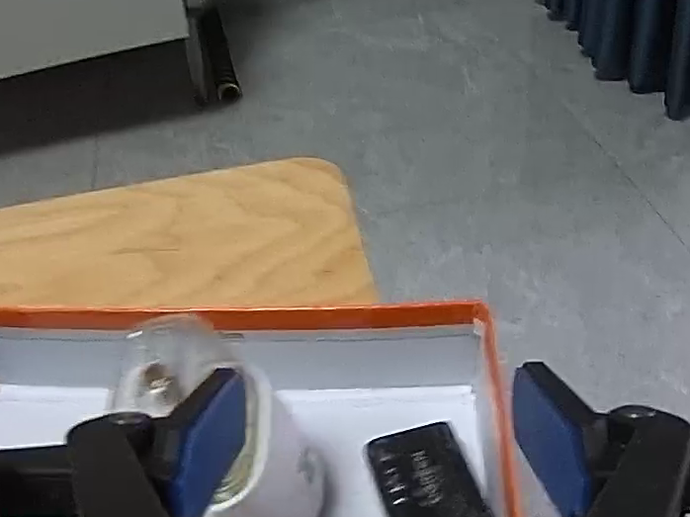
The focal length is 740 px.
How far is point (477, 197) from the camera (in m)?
1.042
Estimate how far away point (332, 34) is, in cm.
147.8
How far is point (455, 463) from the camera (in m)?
0.252
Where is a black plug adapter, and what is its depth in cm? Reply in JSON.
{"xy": [427, 491], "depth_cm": 24.5}
